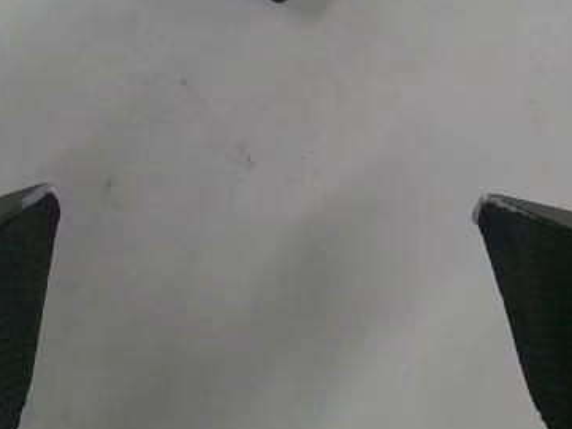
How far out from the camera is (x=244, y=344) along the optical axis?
0.480 feet

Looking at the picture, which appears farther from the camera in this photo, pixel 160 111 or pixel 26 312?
pixel 160 111

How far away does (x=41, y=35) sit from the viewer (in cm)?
14.2

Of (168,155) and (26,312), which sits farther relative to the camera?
(168,155)

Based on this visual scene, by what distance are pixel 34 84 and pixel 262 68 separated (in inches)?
2.22

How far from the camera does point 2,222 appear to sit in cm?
7.6

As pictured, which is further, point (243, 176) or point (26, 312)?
point (243, 176)

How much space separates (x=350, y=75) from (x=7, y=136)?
8.7 centimetres

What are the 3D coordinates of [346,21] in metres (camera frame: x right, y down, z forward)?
(0.016, -0.052, 0.164)

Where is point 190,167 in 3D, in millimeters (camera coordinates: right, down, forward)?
(-23, -12, 148)

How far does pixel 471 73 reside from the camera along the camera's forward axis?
169 millimetres

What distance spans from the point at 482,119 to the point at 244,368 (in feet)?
0.292

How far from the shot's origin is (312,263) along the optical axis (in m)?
0.153

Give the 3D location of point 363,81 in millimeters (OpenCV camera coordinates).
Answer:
(20, -35, 162)

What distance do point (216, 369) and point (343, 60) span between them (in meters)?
0.083

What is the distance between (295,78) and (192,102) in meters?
0.028

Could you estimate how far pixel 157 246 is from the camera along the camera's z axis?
0.472ft

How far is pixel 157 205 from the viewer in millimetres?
145

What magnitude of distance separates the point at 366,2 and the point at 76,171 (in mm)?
89

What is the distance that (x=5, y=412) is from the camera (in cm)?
7.6

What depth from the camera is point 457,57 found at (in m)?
0.169
